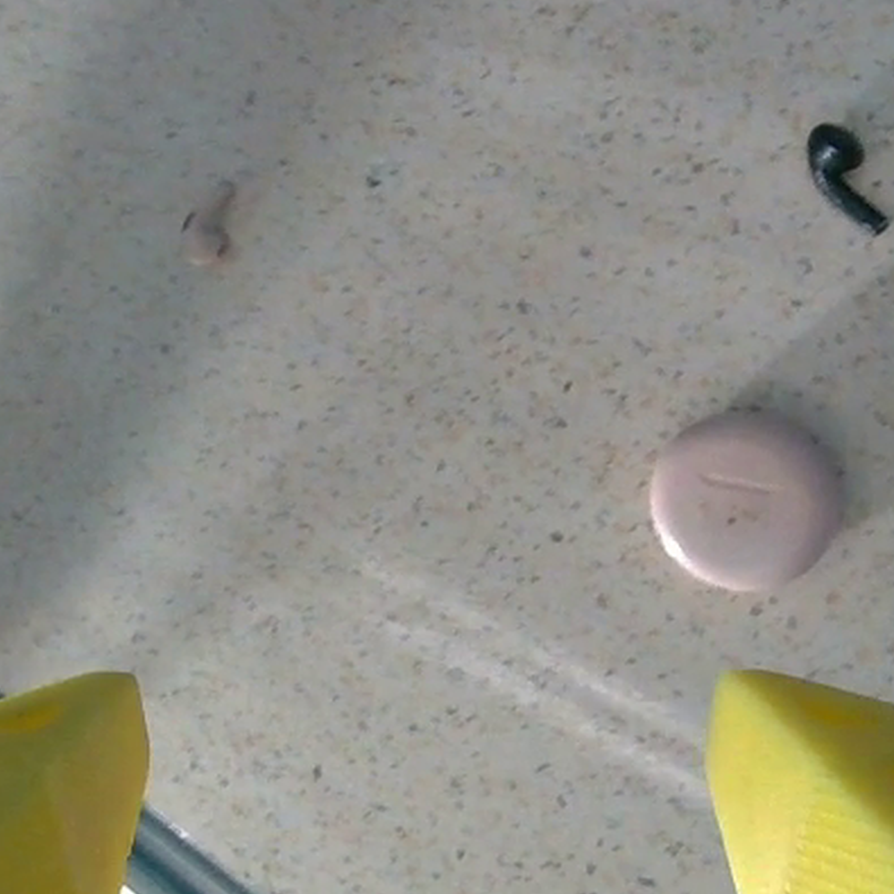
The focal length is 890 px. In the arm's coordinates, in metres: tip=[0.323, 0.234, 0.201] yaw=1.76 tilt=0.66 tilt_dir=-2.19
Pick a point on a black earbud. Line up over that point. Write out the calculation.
Black earbud: pixel (836, 152)
Where the gripper would land: (713, 506)
Offset right in the picture ≈ 0.031 m
Offset up in the picture ≈ 0.094 m
Picture right, in the arm's axes = (cos(yaw), sin(yaw)) = (cos(1.76), sin(1.76)) = (-0.188, 0.982)
Picture up, in the arm's axes = (-sin(yaw), cos(yaw)) = (-0.982, -0.188)
Move = offset right × picture right + offset up × picture up = 0.031 × (-0.188, 0.982) + 0.094 × (-0.982, -0.188) = (-0.098, 0.013) m
Goal = tip + move = (0.323, 0.234) + (-0.098, 0.013) = (0.225, 0.247) m
Distance to move = √((-0.098)² + 0.013²) = 0.099 m
Already lined up (within 0.02 m)? 0.099 ≥ 0.02, so no
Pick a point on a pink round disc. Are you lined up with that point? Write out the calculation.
Pink round disc: pixel (743, 499)
Where the gripper would land: (713, 506)
Offset right in the picture ≈ 0.008 m
Offset up in the picture ≈ 0.003 m
Picture right, in the arm's axes = (cos(yaw), sin(yaw)) = (cos(1.76), sin(1.76)) = (-0.188, 0.982)
Picture up, in the arm's axes = (-sin(yaw), cos(yaw)) = (-0.982, -0.188)
Move = offset right × picture right + offset up × picture up = 0.008 × (-0.188, 0.982) + 0.003 × (-0.982, -0.188) = (-0.004, 0.007) m
Goal = tip + move = (0.323, 0.234) + (-0.004, 0.007) = (0.319, 0.241) m
Distance to move = √((-0.004)² + 0.007²) = 0.008 m
Lined up (within 0.02 m)? 0.008 < 0.02, so yes
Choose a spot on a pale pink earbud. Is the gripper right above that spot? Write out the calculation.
Pale pink earbud: pixel (209, 236)
Where the gripper would land: (713, 506)
Offset right in the picture ≈ -0.185 m
Offset up in the picture ≈ 0.091 m
Picture right, in the arm's axes = (cos(yaw), sin(yaw)) = (cos(1.76), sin(1.76)) = (-0.188, 0.982)
Picture up, in the arm's axes = (-sin(yaw), cos(yaw)) = (-0.982, -0.188)
Move = offset right × picture right + offset up × picture up = -0.185 × (-0.188, 0.982) + 0.091 × (-0.982, -0.188) = (-0.055, -0.199) m
Goal = tip + move = (0.323, 0.234) + (-0.055, -0.199) = (0.268, 0.035) m
Distance to move = √((-0.055)² + (-0.199)²) = 0.206 m
Lined up (within 0.02 m)? 0.206 ≥ 0.02, so no
